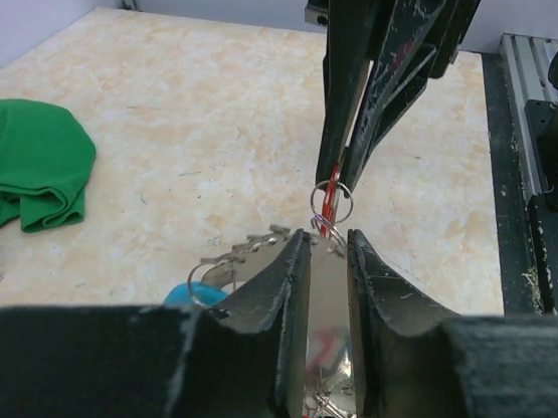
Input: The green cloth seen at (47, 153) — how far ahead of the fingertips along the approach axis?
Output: 8.4 in
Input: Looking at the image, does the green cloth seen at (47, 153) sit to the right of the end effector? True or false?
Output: False
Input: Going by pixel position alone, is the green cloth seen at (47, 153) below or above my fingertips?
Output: Above
